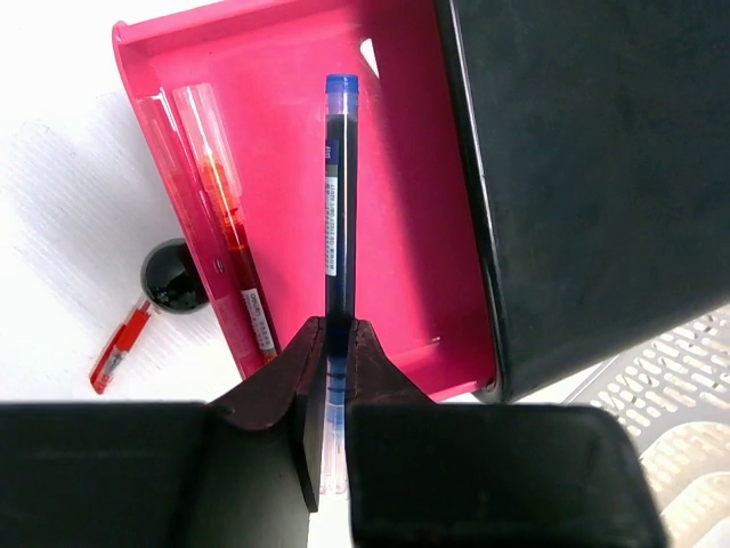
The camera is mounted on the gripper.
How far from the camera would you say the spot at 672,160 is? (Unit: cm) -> 17.4
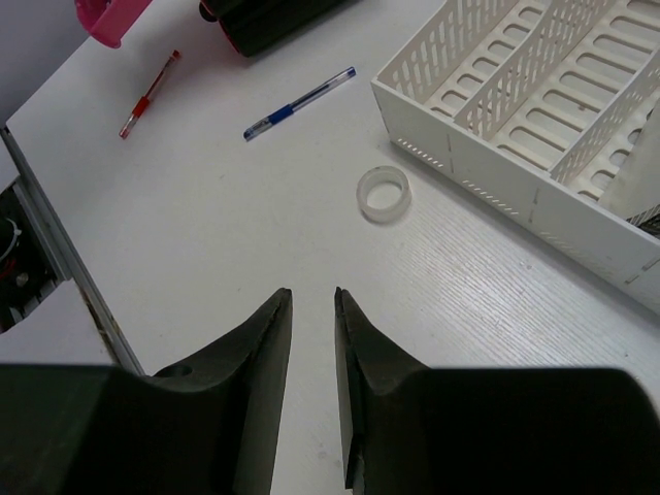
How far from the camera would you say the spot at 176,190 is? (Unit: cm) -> 49.9
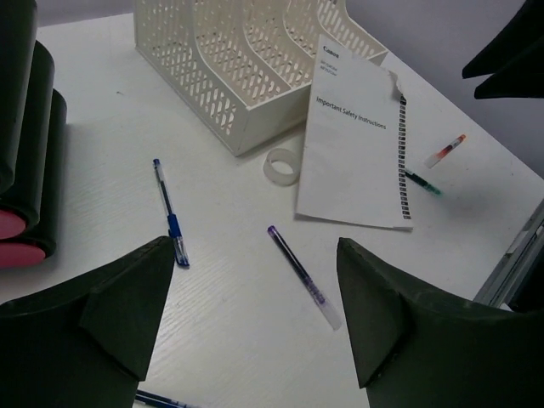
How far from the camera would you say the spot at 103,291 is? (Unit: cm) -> 8.7
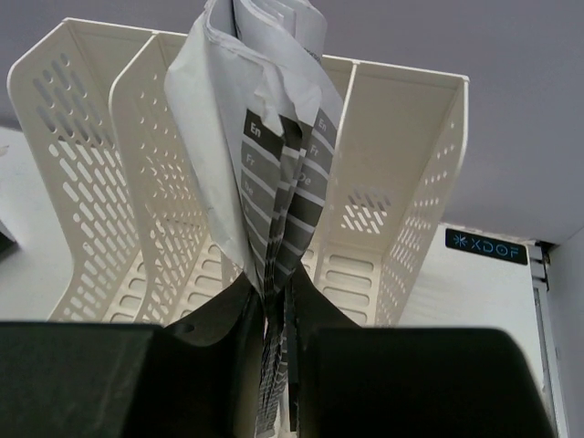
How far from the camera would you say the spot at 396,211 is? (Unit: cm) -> 39.1
